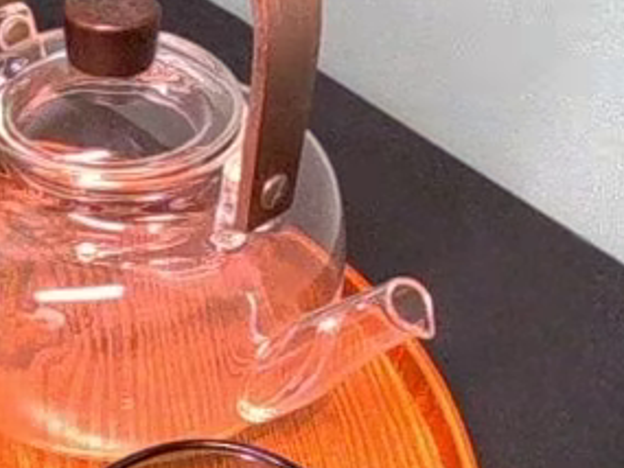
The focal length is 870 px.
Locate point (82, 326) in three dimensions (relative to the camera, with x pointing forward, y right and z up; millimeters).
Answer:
(227, -62, -25)

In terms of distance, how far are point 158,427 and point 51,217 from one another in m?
0.07

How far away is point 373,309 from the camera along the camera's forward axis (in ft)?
0.69

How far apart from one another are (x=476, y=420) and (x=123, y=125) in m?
0.15

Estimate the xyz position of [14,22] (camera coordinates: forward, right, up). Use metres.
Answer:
(0.269, -0.093, 0.066)

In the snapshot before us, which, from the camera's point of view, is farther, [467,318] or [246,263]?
[467,318]

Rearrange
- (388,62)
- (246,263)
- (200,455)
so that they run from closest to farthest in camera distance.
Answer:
(200,455) → (246,263) → (388,62)

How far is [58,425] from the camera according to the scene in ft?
0.79

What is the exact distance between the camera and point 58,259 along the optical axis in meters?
0.23

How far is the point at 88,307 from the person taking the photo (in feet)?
0.74

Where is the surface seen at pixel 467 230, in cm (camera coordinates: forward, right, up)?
(38.7, 6.5, 0.0)

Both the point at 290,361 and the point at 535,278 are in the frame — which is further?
the point at 535,278

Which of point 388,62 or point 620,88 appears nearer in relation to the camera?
point 620,88

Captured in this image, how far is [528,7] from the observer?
38.3 centimetres

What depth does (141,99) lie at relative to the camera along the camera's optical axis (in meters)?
0.24

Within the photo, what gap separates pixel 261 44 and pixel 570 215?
24.2 centimetres

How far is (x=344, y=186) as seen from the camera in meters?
0.40

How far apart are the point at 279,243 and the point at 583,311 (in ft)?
0.54

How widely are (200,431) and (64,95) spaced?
10.4cm

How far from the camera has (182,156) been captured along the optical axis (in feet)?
0.76

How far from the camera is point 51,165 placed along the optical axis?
0.23 m

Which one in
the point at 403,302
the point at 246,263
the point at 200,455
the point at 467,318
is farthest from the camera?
the point at 467,318

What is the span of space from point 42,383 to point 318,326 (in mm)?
80
